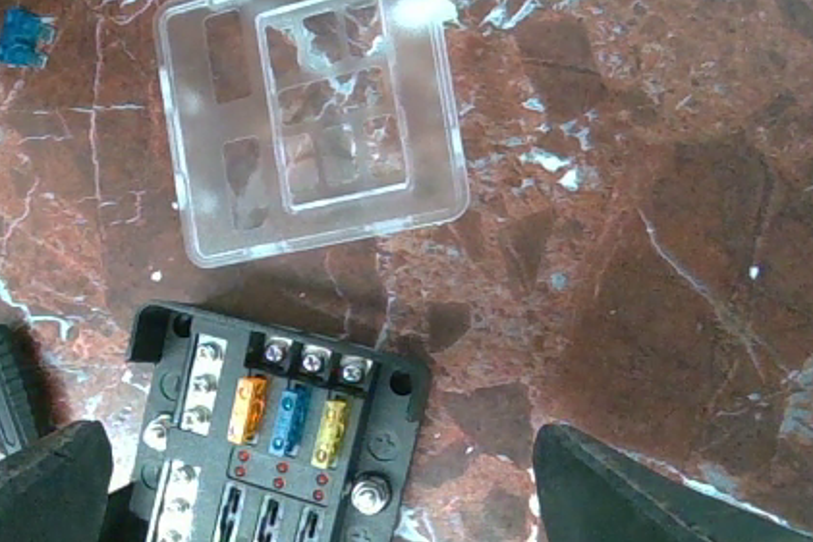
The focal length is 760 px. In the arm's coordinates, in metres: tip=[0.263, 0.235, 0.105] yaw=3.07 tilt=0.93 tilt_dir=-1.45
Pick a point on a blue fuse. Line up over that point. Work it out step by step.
Blue fuse: at (292, 406)
Spot straight below the gripper: (371, 412)
Gap right in the image ≈ -0.020 m
Gap up in the image ≈ 0.003 m
Image right, in the arm's axes = (cos(yaw), sin(yaw)) = (cos(3.07), sin(3.07)) = (-0.997, 0.072)
Image up, in the arm's axes = (-sin(yaw), cos(yaw)) = (-0.072, -0.997)
Move = gap right · image right + gap up · image up = -0.020 · (-0.997, 0.072) + 0.003 · (-0.072, -0.997) = (0.020, -0.004) m
Target = tip + move = (0.263, 0.235) + (0.020, -0.004) = (0.283, 0.231) m
Length of the move = √(0.020² + (-0.004)²) = 0.02040 m
Already lined up (within 0.02 m)? 0.02040 ≥ 0.02, so no
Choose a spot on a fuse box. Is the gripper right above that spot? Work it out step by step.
Fuse box: at (263, 515)
Spot straight below the gripper: (371, 412)
Gap right in the image ≈ -0.032 m
Gap up in the image ≈ -0.030 m
Image right, in the arm's axes = (cos(yaw), sin(yaw)) = (cos(3.07), sin(3.07)) = (-0.997, 0.072)
Image up, in the arm's axes = (-sin(yaw), cos(yaw)) = (-0.072, -0.997)
Move = gap right · image right + gap up · image up = -0.032 · (-0.997, 0.072) + (-0.030) · (-0.072, -0.997) = (0.034, 0.028) m
Target = tip + move = (0.263, 0.235) + (0.034, 0.028) = (0.297, 0.263) m
Length of the move = √(0.034² + 0.028²) = 0.044 m
Lined up (within 0.02 m)? 0.044 ≥ 0.02, so no
